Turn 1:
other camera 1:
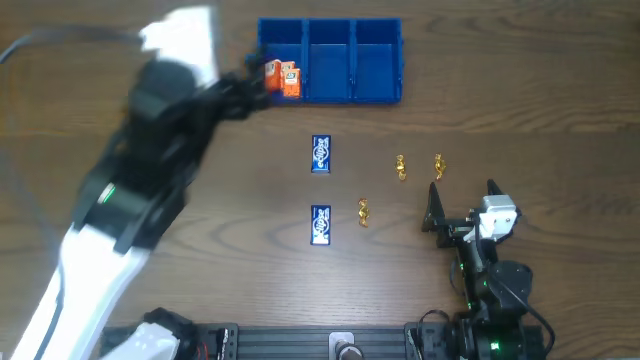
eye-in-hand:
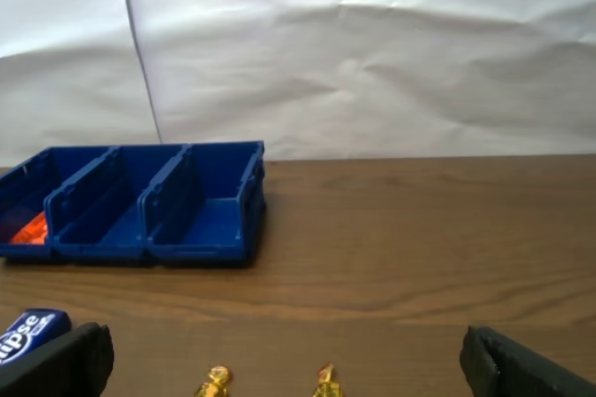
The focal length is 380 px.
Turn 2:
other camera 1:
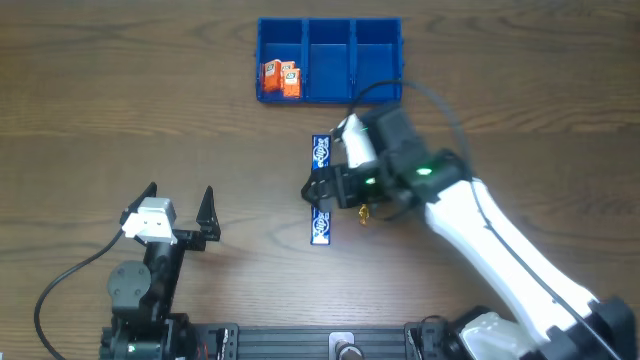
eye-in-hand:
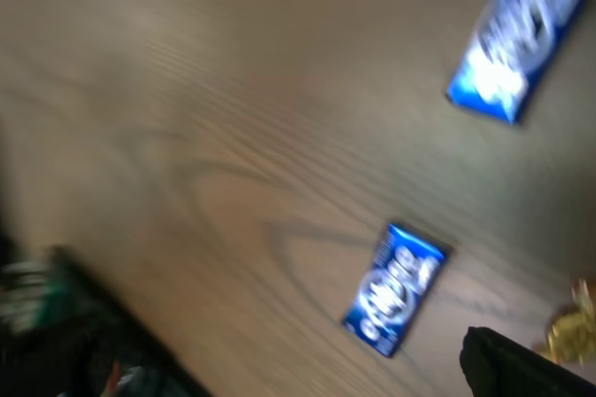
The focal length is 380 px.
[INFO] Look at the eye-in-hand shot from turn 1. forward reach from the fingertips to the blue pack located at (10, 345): 0.123 m
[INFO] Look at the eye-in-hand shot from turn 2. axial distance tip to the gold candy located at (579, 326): 0.065 m
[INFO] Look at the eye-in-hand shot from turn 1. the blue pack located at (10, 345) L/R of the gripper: left
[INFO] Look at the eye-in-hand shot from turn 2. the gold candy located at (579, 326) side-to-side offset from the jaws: right: 0.141 m
